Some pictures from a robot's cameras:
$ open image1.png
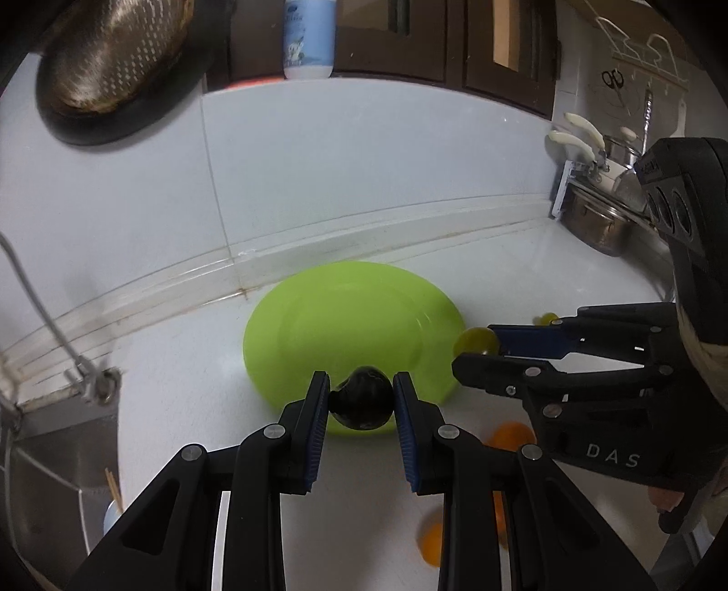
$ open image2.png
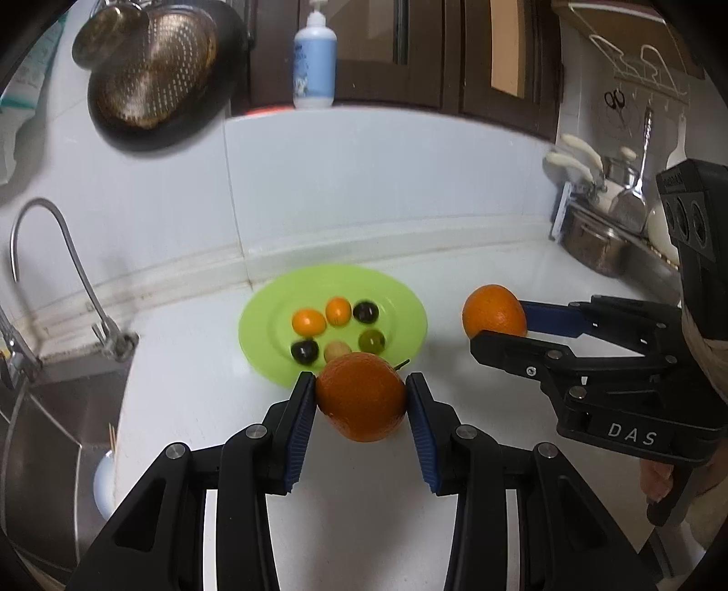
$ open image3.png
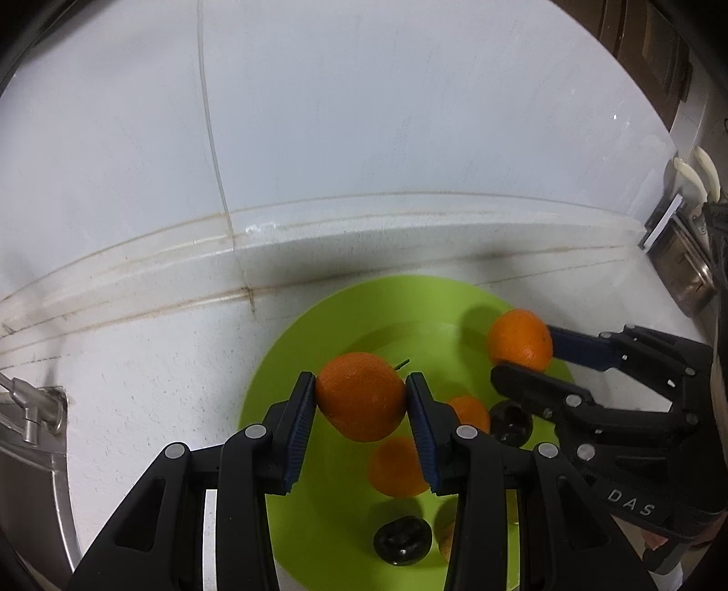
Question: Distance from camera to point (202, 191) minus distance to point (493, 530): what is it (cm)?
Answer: 9.7 cm

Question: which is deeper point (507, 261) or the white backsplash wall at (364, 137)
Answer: point (507, 261)

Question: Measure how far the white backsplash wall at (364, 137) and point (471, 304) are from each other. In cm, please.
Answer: 13.2 cm

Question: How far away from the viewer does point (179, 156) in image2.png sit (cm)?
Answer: 26.8 cm

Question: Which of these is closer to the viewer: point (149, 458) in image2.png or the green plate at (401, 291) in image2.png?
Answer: point (149, 458) in image2.png

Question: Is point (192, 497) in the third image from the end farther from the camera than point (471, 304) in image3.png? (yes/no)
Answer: no

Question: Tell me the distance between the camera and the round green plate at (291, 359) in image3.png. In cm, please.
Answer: 15.1 cm

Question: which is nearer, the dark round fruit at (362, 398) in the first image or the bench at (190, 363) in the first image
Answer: the dark round fruit

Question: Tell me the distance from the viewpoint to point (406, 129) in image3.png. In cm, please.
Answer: 14.2 cm

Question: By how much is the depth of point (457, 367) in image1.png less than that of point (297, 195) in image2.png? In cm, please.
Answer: 23.1 cm

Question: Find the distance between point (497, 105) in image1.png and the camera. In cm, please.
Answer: 33.2 cm

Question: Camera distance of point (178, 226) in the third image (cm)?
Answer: 14.8 cm

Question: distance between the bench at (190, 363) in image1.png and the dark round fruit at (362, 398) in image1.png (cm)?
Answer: 23.1 cm

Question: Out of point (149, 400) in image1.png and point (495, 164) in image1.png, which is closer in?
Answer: point (149, 400) in image1.png

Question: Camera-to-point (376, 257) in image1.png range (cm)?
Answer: 39.6 cm

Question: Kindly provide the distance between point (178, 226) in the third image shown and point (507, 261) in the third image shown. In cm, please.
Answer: 28.3 cm

